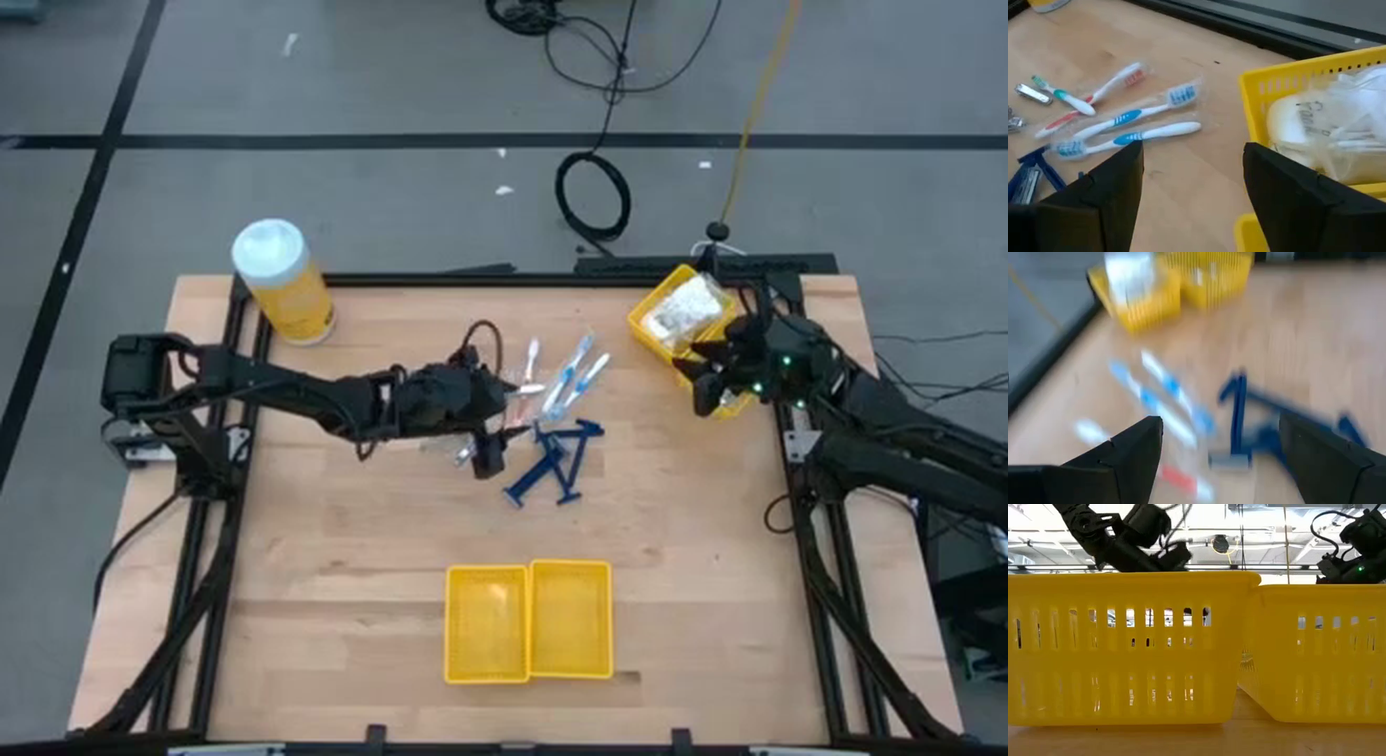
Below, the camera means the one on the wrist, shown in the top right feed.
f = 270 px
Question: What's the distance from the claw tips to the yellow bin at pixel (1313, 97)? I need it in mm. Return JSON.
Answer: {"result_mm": 147}

